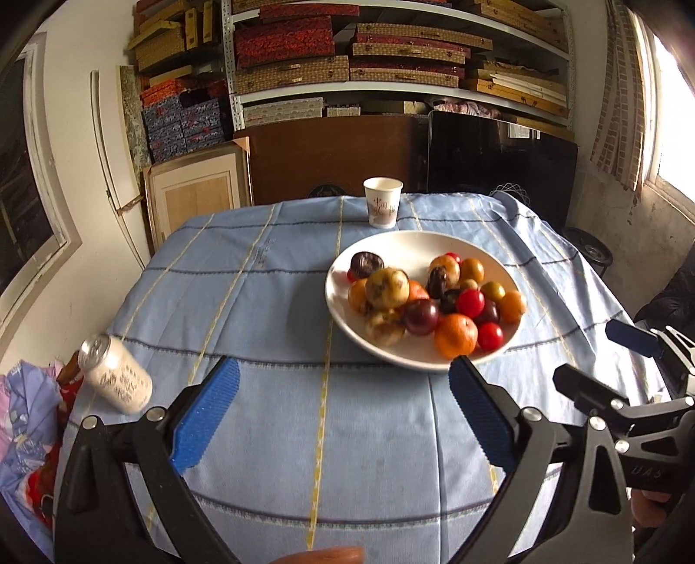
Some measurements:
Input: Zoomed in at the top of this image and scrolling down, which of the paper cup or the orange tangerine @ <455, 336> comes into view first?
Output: the paper cup
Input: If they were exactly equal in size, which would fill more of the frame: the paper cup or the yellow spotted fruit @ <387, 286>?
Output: the yellow spotted fruit
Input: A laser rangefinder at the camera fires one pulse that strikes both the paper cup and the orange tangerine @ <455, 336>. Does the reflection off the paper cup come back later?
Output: yes
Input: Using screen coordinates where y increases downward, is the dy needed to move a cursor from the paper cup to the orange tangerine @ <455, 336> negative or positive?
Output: positive
